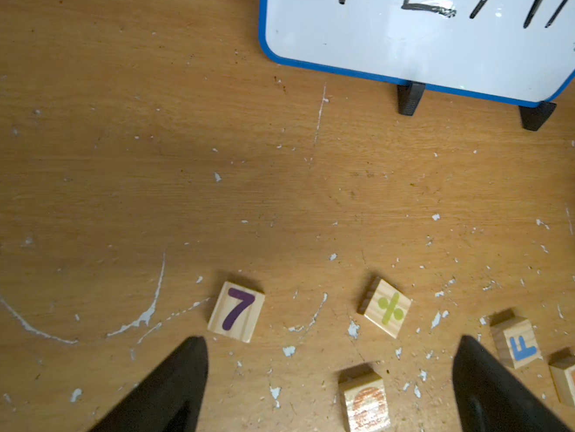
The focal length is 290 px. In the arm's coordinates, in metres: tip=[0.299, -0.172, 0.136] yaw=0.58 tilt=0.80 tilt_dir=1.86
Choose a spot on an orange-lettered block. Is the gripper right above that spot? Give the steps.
Orange-lettered block: at (573, 379)
Going straight down, the gripper lands at: (269, 309)
Offset right in the picture ≈ 0.261 m
Offset up in the picture ≈ -0.060 m
Picture right, in the arm's axes = (cos(yaw), sin(yaw)) = (cos(0.58), sin(0.58)) = (0.836, 0.548)
Picture up, in the arm's axes = (-sin(yaw), cos(yaw)) = (-0.548, 0.836)
Move = offset right · picture right + offset up · picture up = 0.261 · (0.836, 0.548) + (-0.060) · (-0.548, 0.836) = (0.251, 0.093) m
Goal = tip + move = (0.299, -0.172) + (0.251, 0.093) = (0.550, -0.079) m
Distance to move = √(0.251² + 0.093²) = 0.268 m
Lined up (within 0.02 m)? 0.268 ≥ 0.02, so no
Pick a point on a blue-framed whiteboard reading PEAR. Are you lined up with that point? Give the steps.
Blue-framed whiteboard reading PEAR: at (477, 8)
Going straight down, the gripper lands at: (269, 309)
Offset right in the picture ≈ 0.144 m
Offset up in the picture ≈ 0.211 m
Picture right, in the arm's axes = (cos(yaw), sin(yaw)) = (cos(0.58), sin(0.58)) = (0.836, 0.548)
Picture up, in the arm's axes = (-sin(yaw), cos(yaw)) = (-0.548, 0.836)
Move = offset right · picture right + offset up · picture up = 0.144 · (0.836, 0.548) + 0.211 · (-0.548, 0.836) = (0.005, 0.255) m
Goal = tip + move = (0.299, -0.172) + (0.005, 0.255) = (0.304, 0.083) m
Distance to move = √(0.005² + 0.255²) = 0.255 m
Lined up (within 0.02 m)? 0.255 ≥ 0.02, so no
